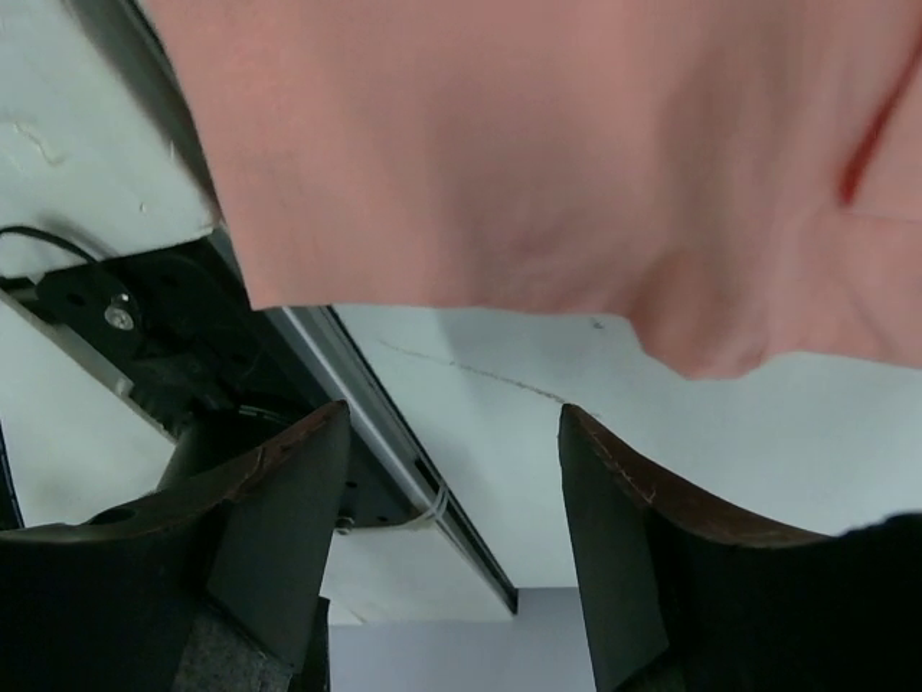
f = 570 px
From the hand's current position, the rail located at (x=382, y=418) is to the left.
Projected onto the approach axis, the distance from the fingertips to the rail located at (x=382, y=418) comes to 60 millimeters.
